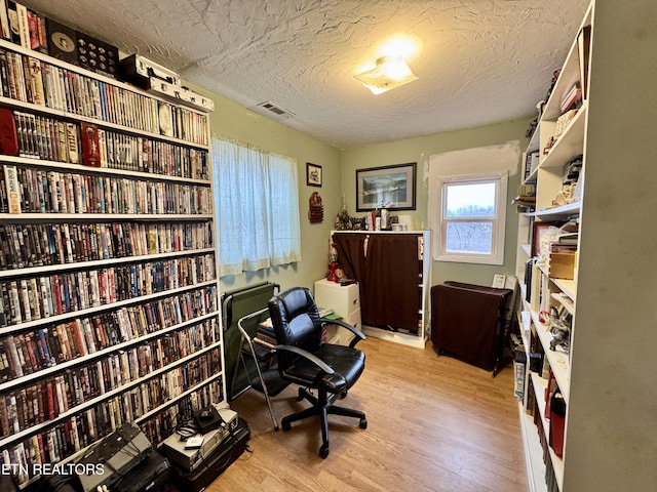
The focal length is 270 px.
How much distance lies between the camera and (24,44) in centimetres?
107

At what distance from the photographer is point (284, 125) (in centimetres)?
277

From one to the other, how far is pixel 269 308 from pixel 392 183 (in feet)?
7.60

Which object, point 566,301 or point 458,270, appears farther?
point 458,270

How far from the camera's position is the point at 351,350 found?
204 centimetres

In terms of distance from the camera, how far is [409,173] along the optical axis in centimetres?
324

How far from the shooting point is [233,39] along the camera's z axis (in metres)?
1.45

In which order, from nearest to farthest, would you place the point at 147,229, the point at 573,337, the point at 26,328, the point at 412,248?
the point at 573,337, the point at 26,328, the point at 147,229, the point at 412,248

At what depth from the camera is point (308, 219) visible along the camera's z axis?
3.17m

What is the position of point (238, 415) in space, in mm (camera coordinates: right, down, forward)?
(-627, 1186, 1852)

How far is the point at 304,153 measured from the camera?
3.06 metres

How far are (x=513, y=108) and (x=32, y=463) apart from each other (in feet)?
12.4

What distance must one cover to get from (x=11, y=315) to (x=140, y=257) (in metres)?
0.50

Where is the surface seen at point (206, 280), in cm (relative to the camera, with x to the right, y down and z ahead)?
(-83, 24, 181)

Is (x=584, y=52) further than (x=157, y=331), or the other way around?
(x=157, y=331)

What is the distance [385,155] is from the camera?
338 cm

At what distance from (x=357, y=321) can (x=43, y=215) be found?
9.31ft

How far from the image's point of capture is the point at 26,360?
1106 mm

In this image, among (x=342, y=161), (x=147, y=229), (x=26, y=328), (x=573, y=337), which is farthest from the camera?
(x=342, y=161)

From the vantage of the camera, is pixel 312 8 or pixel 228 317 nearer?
pixel 312 8

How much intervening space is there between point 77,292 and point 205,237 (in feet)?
2.33

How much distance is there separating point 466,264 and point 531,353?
1.41m

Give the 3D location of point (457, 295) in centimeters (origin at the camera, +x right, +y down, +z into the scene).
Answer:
(130, 50, 267)
